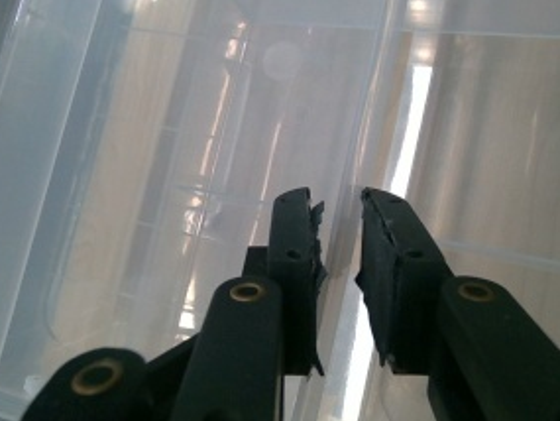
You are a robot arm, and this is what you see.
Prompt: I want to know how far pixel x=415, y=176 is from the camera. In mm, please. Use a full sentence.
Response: The distance between the lens and pixel x=415, y=176 is 274 mm.

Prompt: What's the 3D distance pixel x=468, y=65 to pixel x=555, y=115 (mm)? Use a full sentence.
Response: The estimated distance from pixel x=555, y=115 to pixel x=468, y=65 is 60 mm.

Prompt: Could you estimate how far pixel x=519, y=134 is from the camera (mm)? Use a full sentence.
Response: Pixel x=519, y=134 appears at a camera distance of 255 mm.

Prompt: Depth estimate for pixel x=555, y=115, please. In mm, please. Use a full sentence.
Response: From the lens, pixel x=555, y=115 is about 249 mm away.

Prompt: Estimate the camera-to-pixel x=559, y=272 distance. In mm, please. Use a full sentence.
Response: From where the picture was taken, pixel x=559, y=272 is about 243 mm away.

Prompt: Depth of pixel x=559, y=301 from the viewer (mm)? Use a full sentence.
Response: Pixel x=559, y=301 lies at roughly 242 mm from the camera.

